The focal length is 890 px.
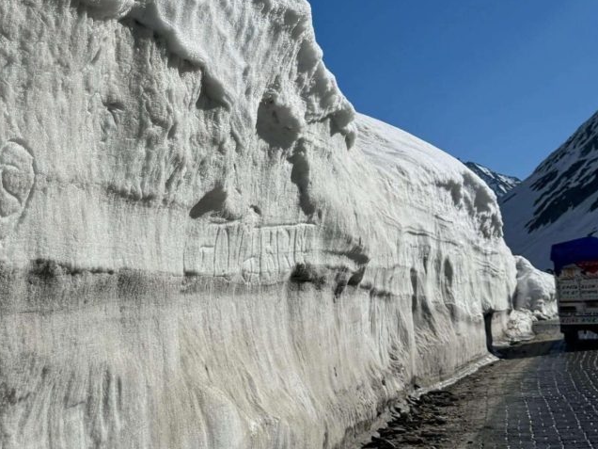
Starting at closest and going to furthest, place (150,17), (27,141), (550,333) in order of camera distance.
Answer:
(27,141), (150,17), (550,333)

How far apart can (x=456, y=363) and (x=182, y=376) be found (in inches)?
421

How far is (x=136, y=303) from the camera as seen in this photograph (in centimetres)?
495

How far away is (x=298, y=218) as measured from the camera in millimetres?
8121

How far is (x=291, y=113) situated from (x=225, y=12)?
152 centimetres

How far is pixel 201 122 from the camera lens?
5.82 m

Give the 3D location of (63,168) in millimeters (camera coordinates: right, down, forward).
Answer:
(-1132, -265, 4185)

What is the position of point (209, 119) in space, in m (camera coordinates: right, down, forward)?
(-0.61, -0.71, 5.94)

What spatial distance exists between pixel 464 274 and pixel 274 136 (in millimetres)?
11387

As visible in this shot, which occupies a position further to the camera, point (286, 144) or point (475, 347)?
point (475, 347)

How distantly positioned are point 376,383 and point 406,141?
943 centimetres

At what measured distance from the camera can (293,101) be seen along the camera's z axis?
785 cm

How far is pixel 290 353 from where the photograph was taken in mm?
7543

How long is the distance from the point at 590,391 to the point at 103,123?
9.22 meters

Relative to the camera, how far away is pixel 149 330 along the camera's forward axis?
5.06m

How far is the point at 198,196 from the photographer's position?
585 cm

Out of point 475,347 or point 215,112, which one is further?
point 475,347

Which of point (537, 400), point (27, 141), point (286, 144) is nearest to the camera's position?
point (27, 141)

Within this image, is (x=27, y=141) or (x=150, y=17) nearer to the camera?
(x=27, y=141)

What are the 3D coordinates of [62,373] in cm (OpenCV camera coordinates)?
(-110, 69, 412)

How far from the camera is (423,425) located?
9889 mm

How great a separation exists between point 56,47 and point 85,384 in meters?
1.63

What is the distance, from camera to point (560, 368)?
15.6 metres
